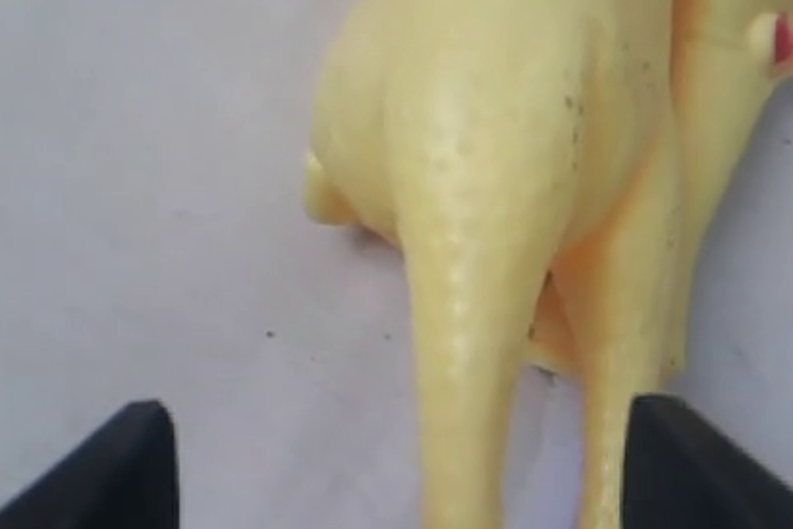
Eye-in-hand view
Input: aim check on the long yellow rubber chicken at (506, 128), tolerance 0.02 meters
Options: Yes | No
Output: No
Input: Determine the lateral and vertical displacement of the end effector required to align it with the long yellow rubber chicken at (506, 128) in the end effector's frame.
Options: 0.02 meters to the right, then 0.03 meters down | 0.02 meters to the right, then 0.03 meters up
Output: 0.02 meters to the right, then 0.03 meters up
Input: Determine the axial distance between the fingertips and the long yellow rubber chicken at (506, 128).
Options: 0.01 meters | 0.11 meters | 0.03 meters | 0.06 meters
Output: 0.06 meters
